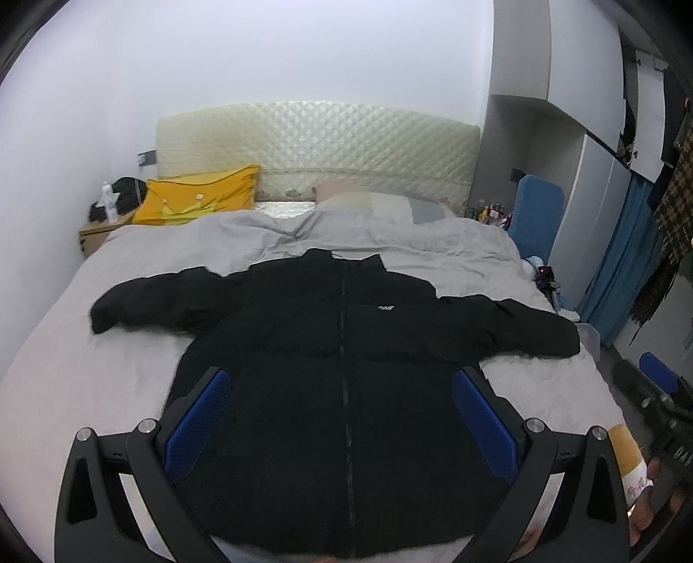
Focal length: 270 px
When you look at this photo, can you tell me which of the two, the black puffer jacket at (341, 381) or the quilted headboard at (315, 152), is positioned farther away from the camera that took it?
The quilted headboard.
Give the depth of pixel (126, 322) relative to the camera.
485 millimetres.
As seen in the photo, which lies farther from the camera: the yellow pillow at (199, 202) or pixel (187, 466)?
The yellow pillow at (199, 202).
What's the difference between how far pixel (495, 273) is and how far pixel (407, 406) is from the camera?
478 millimetres.
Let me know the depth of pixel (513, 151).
1231 millimetres.
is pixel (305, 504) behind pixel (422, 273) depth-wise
No.
